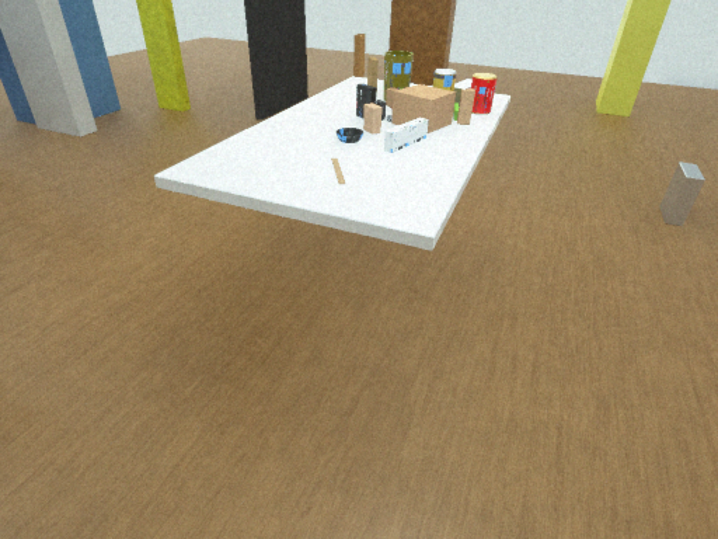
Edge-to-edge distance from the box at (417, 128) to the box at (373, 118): 3.5 inches
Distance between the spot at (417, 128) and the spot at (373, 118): 5.0 inches
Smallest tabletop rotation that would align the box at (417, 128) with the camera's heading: 39 degrees
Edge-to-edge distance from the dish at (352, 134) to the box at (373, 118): 1.6 inches
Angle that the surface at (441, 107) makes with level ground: 90 degrees
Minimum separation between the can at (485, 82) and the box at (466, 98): 4.0 inches
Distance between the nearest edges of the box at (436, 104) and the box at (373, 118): 2.9 inches
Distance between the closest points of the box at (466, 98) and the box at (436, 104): 0.7 inches
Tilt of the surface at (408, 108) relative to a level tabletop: 90 degrees
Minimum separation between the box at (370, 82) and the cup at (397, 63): 2.8 inches
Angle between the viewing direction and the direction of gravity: 55 degrees
